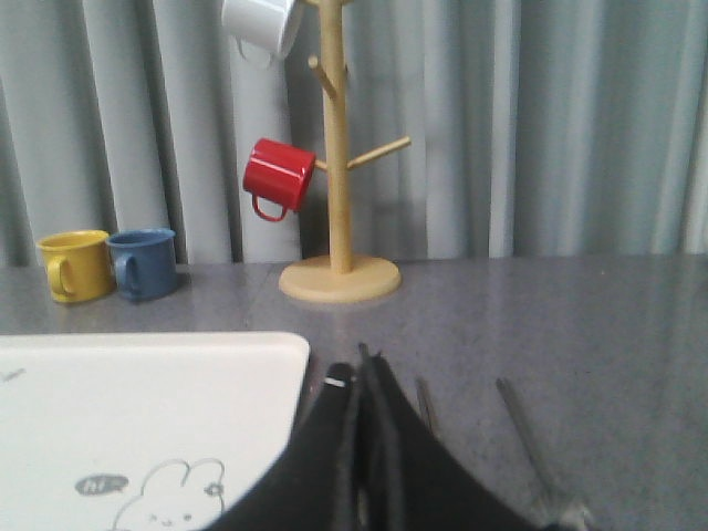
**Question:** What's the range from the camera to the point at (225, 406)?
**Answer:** About 405 millimeters.

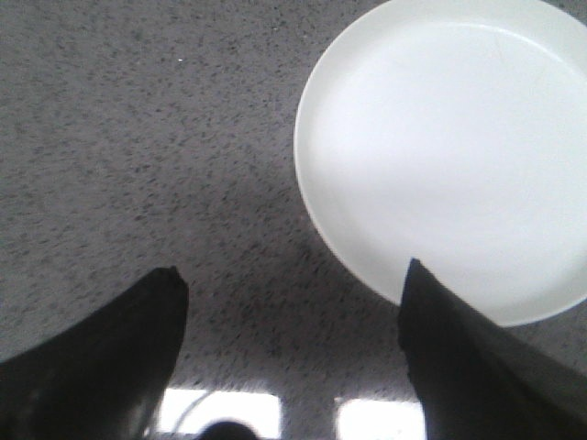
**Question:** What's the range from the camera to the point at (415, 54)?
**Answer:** About 273 millimeters.

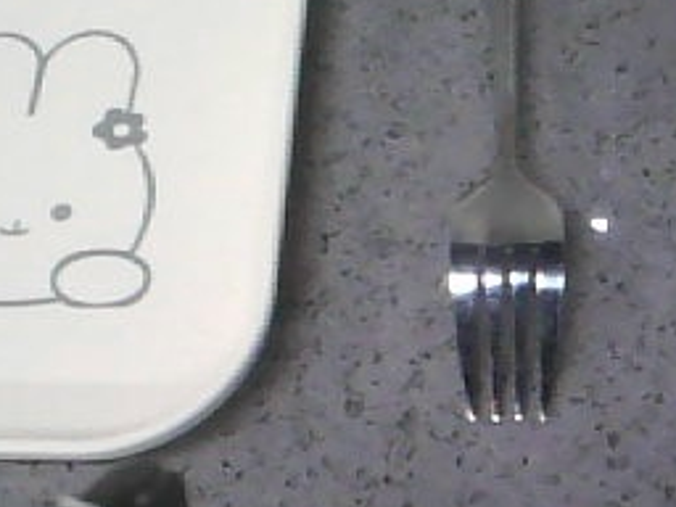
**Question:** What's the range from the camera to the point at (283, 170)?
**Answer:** About 282 millimeters.

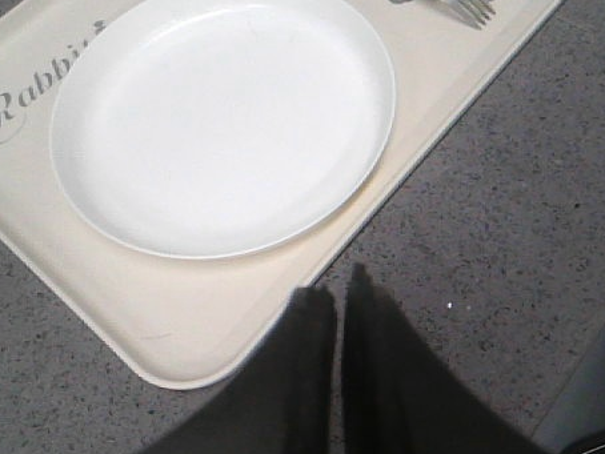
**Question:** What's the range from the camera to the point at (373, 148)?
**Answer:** About 332 millimeters.

